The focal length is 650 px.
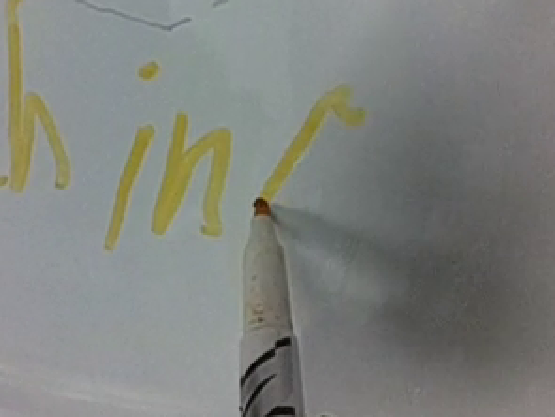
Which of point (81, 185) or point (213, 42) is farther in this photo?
point (81, 185)

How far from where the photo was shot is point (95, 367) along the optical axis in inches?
6.83

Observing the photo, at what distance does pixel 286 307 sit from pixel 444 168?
0.040 metres

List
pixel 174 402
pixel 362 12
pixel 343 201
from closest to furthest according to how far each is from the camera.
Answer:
pixel 362 12, pixel 343 201, pixel 174 402

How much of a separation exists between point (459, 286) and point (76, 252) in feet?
0.291

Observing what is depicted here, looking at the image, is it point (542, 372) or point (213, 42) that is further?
point (542, 372)

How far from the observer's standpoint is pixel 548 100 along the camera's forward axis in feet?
0.362

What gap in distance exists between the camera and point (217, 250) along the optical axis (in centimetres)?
14.2

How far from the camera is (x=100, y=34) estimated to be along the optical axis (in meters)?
0.119

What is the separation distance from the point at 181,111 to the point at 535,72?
0.067 m

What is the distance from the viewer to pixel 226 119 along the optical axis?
124 mm

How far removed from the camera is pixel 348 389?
0.523 feet

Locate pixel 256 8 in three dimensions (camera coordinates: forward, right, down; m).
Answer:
(0.111, -0.004, -0.035)

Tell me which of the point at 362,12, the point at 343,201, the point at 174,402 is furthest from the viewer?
the point at 174,402

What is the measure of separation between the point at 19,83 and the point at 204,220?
0.049 metres

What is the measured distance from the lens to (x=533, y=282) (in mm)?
132

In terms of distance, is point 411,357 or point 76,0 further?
point 411,357

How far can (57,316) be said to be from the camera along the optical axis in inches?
6.50

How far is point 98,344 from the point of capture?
16.8 cm

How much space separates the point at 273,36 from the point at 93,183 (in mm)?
54

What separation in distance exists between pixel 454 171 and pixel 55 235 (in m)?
0.092

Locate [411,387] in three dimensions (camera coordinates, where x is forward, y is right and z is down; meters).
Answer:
(0.156, 0.033, 0.045)

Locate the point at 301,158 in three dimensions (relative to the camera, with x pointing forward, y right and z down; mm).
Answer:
(126, 5, -10)
